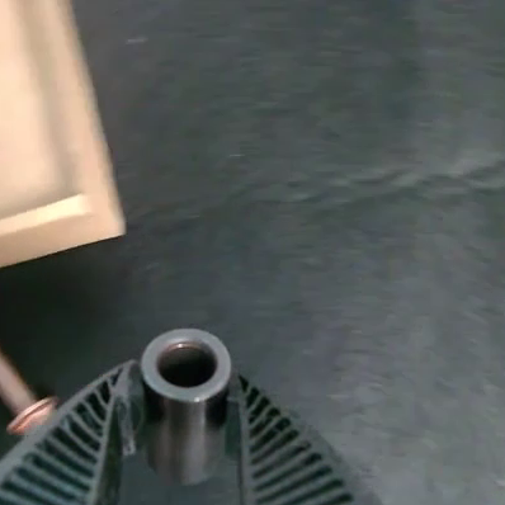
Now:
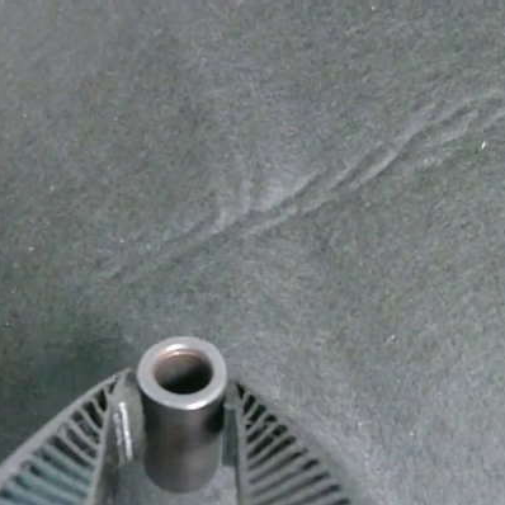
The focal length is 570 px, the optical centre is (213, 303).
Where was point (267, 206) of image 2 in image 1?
[456, 173]
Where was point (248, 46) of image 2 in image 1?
[478, 16]
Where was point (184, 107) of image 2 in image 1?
[403, 59]
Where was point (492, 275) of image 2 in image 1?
out of view
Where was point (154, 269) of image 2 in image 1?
[338, 204]
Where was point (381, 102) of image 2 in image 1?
out of view
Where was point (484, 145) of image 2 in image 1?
out of view
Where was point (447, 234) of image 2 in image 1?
out of view
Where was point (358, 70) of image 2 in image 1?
out of view
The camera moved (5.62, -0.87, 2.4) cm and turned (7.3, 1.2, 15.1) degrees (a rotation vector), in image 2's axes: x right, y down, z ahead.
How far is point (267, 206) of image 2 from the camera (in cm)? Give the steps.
In image 1: (456, 173)
Lens distortion: small
With the camera's turn undone = (456, 173) rotated by (-7.3, -1.2, -15.1) degrees = (405, 193)
Parallax in x = 405 − 267 = 138 px
Pixels from centre = 405 − 213 = 192 px
Depth = (focal length × move right − pixels from centre × move ahead) ÷ parallax = (570 × 5.62 − 192 × 2.4) ÷ 138 = (3203.4 − 460.8) ÷ 138 = 2742.6 ÷ 138 = 19.9 cm
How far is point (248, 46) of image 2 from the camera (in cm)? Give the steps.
In image 1: (478, 16)
Lens distortion: small
With the camera's turn undone = (478, 16) rotated by (-7.3, -1.2, -15.1) degrees = (380, 51)
Parallax in x = 380 − 248 = 132 px
Pixels from centre = 380 − 213 = 167 px
Depth = (focal length × move right − pixels from centre × move ahead) ÷ parallax = (570 × 5.62 − 167 × 2.4) ÷ 132 = (3203.4 − 400.8) ÷ 132 = 2802.6 ÷ 132 = 21.2 cm
